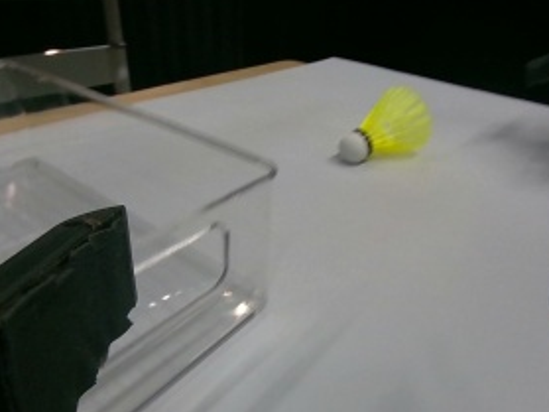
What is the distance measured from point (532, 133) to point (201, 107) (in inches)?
14.98

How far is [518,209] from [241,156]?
0.802 feet

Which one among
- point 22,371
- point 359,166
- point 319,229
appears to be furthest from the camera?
point 359,166

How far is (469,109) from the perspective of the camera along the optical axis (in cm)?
53.3

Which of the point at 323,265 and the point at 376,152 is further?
the point at 376,152

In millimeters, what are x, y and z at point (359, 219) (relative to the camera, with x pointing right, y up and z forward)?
(61, -10, 302)

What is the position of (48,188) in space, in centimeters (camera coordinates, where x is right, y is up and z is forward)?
(-16.1, 1.3, 31.7)

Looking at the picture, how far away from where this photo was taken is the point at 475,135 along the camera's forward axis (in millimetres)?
458

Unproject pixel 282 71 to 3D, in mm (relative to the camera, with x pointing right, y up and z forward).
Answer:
(13, 198, 635)

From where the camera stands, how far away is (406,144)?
15.26 inches

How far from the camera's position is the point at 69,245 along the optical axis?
74mm

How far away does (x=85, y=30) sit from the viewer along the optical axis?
1.58 m

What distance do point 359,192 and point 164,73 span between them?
5.628 feet

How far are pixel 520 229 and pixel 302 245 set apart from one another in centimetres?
16.4

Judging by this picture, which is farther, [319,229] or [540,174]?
[540,174]

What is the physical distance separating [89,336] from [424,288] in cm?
20.5

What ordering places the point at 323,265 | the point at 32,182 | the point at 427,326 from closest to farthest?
the point at 427,326, the point at 323,265, the point at 32,182

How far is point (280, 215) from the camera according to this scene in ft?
0.98

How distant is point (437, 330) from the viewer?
0.21 metres

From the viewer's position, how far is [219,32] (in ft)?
6.04

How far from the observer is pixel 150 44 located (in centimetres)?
177.6

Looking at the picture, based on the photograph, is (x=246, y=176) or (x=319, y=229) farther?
(x=319, y=229)
